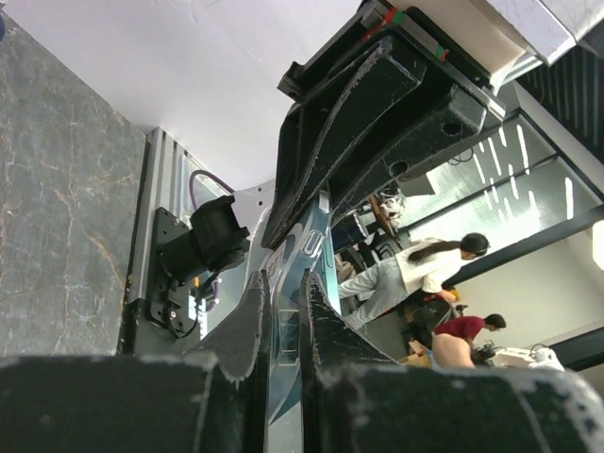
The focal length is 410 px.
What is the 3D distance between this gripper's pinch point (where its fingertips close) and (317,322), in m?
0.06

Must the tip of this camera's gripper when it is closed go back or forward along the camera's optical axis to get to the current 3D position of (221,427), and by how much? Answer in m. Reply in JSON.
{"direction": "back", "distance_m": 0.114}

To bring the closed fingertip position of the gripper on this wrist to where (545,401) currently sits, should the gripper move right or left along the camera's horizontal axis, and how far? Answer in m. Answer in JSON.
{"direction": "right", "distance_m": 0.025}

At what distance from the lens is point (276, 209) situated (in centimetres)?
23.5

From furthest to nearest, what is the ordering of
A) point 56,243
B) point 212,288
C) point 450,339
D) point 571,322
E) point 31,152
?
point 571,322 > point 450,339 > point 212,288 > point 31,152 > point 56,243

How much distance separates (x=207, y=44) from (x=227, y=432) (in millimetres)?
719

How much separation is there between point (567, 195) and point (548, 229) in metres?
0.38

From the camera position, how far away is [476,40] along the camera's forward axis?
0.17m

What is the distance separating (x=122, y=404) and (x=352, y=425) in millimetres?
18

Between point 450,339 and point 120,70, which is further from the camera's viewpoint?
point 450,339

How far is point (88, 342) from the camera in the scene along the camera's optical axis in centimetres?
41.7

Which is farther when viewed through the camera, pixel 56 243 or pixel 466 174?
pixel 466 174

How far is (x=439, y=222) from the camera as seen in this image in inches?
173.28

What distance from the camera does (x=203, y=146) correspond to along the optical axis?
81.8 centimetres

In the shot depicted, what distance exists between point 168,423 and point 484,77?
0.19 m

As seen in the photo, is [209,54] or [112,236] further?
[209,54]

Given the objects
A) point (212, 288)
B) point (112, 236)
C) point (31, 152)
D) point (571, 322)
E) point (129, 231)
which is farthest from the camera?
point (571, 322)

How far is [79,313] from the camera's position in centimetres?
42.4

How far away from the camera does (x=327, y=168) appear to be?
0.659 ft

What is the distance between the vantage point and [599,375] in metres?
3.43

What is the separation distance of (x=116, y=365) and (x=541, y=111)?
505.5cm

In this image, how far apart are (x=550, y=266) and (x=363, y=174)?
14.683 ft

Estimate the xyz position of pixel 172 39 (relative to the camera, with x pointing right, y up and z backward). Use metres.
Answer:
(-0.209, 0.301, -0.648)

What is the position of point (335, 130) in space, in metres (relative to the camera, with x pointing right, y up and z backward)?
(0.015, 0.044, -0.189)

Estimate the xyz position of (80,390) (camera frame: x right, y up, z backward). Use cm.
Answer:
(-1.8, -1.3, -3.2)

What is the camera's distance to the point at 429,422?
0.03 metres

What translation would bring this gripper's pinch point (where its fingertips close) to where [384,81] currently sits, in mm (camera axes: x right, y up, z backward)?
(39, 78, -18)
